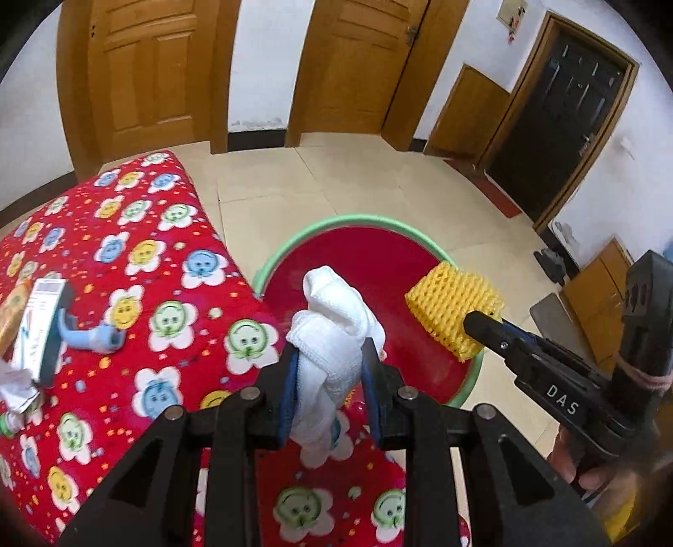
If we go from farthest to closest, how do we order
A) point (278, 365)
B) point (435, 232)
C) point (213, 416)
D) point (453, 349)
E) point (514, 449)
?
point (435, 232)
point (453, 349)
point (278, 365)
point (213, 416)
point (514, 449)

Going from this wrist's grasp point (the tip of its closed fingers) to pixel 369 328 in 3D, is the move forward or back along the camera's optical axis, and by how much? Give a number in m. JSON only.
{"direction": "back", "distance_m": 0.019}

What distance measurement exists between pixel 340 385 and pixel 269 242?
3.011 ft

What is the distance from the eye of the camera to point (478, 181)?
1.901m

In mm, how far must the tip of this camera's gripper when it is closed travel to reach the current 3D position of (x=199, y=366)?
87

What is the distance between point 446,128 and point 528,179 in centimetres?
92.2

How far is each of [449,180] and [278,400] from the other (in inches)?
79.70

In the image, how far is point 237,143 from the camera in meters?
1.265

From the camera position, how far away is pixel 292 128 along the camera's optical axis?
1.345 meters

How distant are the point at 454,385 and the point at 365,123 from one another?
6.634 ft

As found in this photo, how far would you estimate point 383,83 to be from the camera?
1484 millimetres

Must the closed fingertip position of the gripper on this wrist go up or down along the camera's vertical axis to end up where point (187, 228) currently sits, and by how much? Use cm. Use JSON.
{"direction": "up", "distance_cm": 7.9}

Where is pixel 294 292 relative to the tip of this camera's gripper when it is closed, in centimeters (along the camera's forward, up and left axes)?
(18.3, 1.8, 4.8)

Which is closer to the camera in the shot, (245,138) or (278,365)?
(278,365)

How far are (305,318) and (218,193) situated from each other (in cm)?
116.5

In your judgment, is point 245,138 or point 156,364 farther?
point 245,138

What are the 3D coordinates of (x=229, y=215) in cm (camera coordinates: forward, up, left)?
(100.4, 26.6, 43.7)

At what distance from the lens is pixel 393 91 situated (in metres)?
1.573

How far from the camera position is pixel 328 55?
116.8 cm

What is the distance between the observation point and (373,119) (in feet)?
5.709

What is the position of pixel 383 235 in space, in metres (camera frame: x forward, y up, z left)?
(0.312, 0.052, -0.061)

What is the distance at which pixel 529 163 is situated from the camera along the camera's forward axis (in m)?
1.677

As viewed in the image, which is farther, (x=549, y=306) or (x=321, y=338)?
(x=549, y=306)

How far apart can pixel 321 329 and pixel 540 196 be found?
255.0cm

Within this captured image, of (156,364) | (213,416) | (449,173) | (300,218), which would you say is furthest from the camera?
(449,173)

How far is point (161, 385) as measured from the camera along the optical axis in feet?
0.413

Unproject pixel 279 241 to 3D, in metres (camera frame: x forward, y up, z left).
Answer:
(0.979, 0.144, 0.210)
